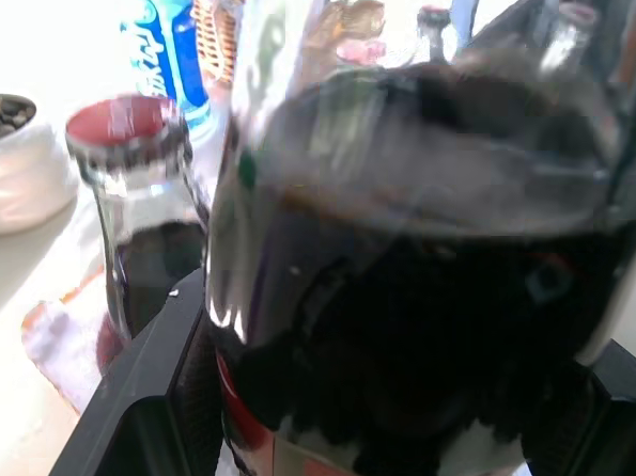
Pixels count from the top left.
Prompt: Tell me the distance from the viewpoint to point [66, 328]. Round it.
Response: About 16 cm.

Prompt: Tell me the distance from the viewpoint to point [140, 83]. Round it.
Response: About 42 cm.

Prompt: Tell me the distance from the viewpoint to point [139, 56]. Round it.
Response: About 40 cm.

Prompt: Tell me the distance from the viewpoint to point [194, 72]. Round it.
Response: About 43 cm.

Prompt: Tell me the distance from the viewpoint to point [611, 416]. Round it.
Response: About 6 cm.

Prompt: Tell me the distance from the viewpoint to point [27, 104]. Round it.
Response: About 35 cm.

